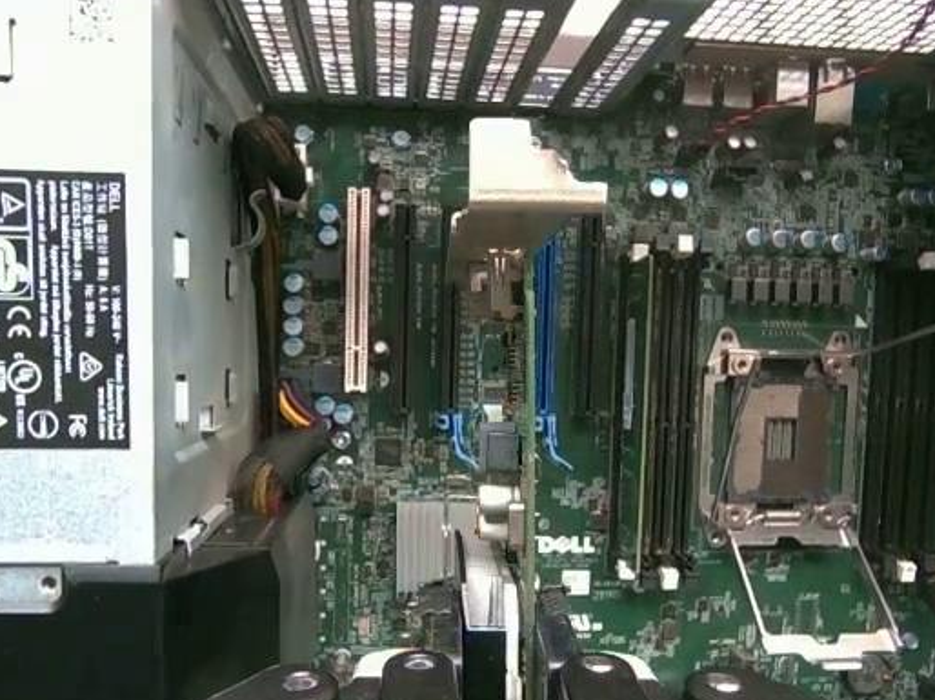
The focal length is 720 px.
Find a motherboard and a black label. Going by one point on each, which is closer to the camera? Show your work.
Motherboard: at (719, 430), depth ≈ 33.1 cm
Black label: at (11, 255), depth ≈ 16.3 cm
Depths: 16.3 < 33.1
Closer to the camera: black label
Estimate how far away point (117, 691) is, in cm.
17.0
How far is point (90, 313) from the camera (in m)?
0.166
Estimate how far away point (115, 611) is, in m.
0.169
